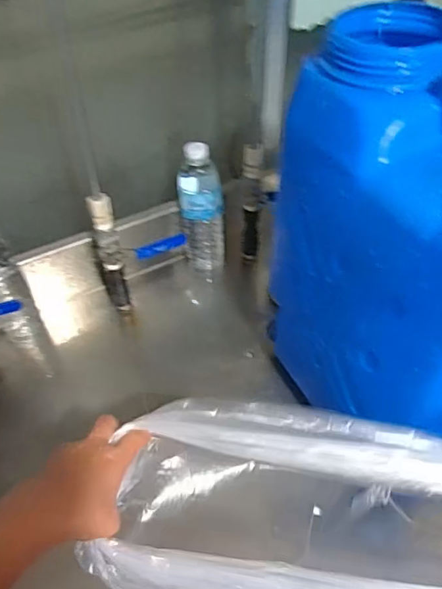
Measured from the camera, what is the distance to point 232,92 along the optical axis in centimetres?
93.0

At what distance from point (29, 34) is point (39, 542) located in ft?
2.68

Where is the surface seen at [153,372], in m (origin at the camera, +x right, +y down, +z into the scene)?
(-0.129, 0.154, 0.929)

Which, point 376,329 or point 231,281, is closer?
point 376,329

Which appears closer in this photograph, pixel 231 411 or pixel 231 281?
pixel 231 411

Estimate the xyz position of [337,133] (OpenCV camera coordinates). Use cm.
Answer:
(10.2, -13.5, 48.2)

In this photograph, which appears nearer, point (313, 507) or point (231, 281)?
point (313, 507)

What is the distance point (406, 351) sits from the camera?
444 mm

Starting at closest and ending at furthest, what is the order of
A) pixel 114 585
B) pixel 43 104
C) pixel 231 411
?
pixel 114 585 < pixel 231 411 < pixel 43 104

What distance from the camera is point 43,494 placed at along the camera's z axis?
34.4 cm

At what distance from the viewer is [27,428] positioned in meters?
0.82

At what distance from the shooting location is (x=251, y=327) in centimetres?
95.4

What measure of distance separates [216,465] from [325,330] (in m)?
0.19

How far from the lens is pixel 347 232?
0.48 m

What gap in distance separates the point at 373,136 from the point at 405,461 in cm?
26.9

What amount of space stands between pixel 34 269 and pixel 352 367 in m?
0.52

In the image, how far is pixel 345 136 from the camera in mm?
472

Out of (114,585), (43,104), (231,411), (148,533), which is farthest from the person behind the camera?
(43,104)

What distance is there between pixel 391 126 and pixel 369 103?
2.7 centimetres

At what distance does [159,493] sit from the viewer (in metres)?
0.48

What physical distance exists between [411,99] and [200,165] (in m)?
0.41

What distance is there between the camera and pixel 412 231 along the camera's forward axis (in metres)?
0.41

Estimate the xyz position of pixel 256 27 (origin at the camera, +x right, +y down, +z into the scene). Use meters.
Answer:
(0.051, -0.380, 0.833)
